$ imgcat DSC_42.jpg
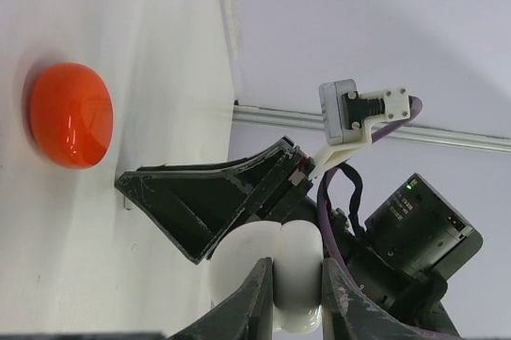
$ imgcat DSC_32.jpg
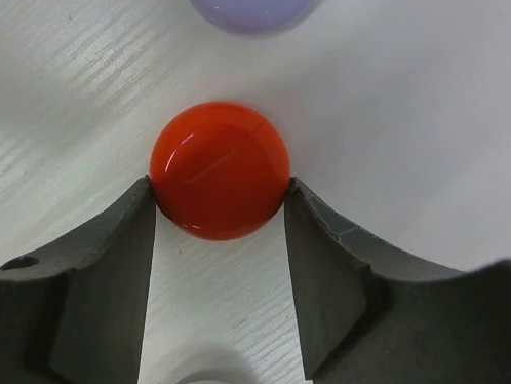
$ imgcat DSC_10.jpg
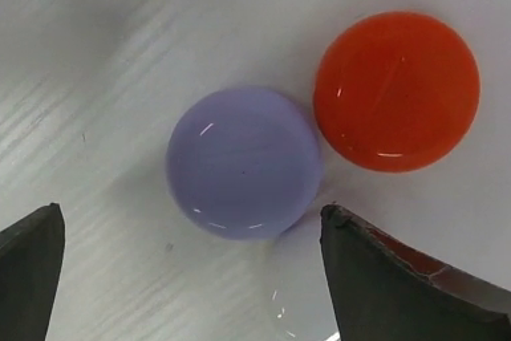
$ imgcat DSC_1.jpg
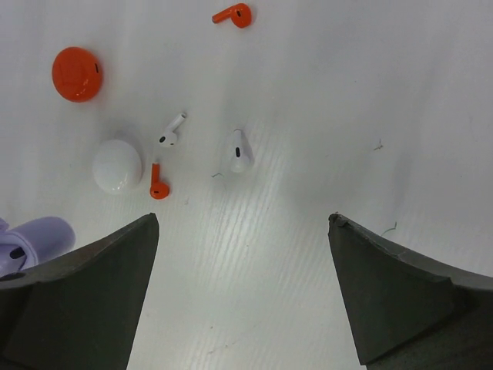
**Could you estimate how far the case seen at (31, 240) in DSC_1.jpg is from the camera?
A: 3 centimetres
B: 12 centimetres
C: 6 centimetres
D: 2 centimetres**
B

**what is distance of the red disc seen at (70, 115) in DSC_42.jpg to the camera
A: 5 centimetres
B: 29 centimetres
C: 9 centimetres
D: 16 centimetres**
D

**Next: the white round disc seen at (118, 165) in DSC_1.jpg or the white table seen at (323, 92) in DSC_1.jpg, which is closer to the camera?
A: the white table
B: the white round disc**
A

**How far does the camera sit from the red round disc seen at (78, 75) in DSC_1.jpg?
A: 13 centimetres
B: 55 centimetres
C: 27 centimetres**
C

